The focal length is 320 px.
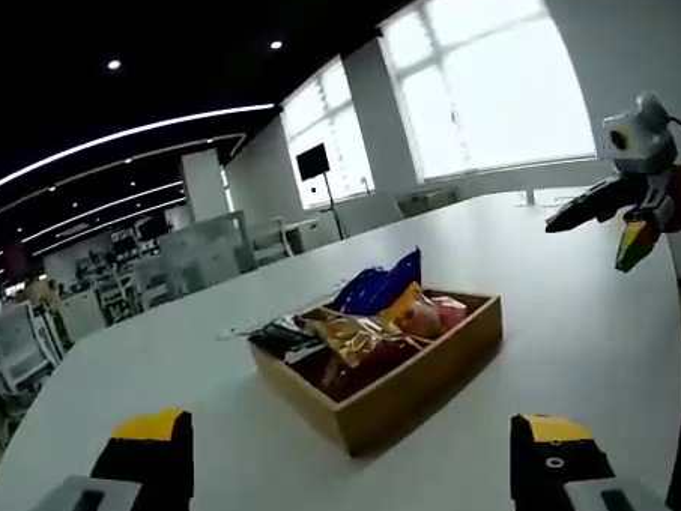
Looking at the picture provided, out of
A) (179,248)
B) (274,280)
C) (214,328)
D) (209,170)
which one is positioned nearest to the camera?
(214,328)

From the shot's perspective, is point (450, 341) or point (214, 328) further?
point (214, 328)

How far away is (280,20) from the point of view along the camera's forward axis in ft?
8.204

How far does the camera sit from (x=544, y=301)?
33.5 centimetres

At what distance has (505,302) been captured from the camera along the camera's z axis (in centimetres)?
36.9

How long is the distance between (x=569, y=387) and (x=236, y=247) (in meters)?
1.355

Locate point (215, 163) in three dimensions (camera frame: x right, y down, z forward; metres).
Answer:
(-2.309, -1.730, 5.351)

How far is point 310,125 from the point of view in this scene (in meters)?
4.097

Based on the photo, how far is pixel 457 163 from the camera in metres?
2.617

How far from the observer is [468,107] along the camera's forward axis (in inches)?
92.01

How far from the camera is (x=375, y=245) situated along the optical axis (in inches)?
39.50

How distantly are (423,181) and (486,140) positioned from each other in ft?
2.582

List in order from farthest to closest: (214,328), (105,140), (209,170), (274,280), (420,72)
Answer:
(209,170) > (105,140) > (420,72) > (274,280) > (214,328)

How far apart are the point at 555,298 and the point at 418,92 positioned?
9.459 ft

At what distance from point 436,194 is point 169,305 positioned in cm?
225.3

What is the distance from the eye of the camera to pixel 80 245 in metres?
4.504

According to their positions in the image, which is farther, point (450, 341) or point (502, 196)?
point (502, 196)

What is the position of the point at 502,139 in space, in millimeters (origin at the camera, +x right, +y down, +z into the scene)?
(1305, -961, 2189)

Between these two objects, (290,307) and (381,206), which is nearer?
(290,307)

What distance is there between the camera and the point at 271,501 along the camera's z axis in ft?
0.535

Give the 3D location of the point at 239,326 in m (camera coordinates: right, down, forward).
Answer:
(-0.185, 0.129, 0.547)

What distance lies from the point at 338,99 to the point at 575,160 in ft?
9.037

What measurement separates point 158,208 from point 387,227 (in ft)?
18.059
